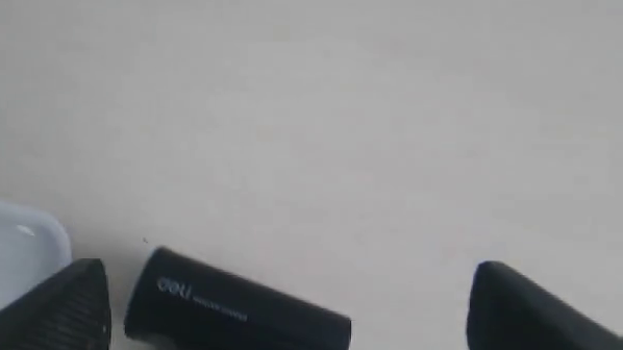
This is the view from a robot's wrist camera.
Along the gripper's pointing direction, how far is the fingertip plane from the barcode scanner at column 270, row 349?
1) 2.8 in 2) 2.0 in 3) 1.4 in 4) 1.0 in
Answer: 1) 2.8 in
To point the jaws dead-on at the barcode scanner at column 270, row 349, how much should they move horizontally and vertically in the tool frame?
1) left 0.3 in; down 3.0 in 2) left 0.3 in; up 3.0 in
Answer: 1) left 0.3 in; down 3.0 in
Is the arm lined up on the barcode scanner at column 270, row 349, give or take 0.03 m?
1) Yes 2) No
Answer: 2) No
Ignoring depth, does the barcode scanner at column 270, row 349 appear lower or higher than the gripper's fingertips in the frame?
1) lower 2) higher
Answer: 1) lower
